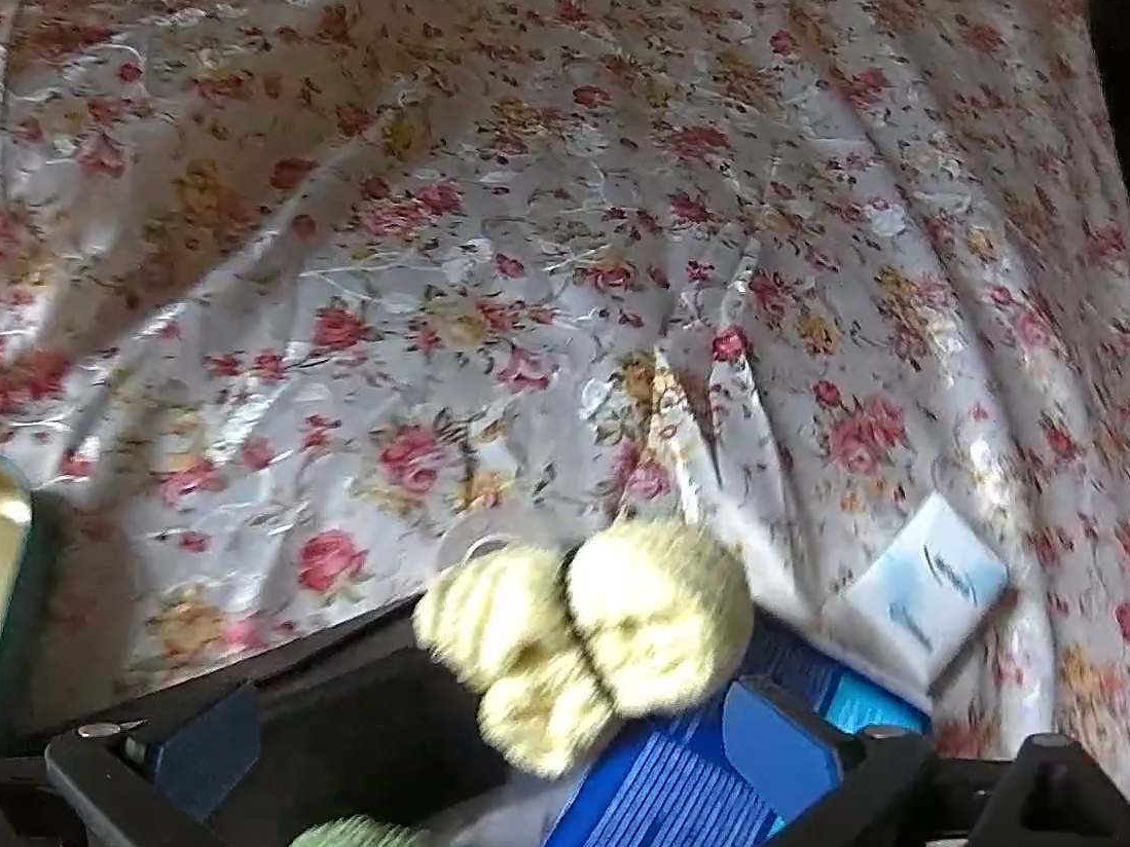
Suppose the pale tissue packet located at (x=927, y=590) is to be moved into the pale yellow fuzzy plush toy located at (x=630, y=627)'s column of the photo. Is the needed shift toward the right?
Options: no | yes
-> no
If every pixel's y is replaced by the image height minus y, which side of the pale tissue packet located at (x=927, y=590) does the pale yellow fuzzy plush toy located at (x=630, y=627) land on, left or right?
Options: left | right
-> left
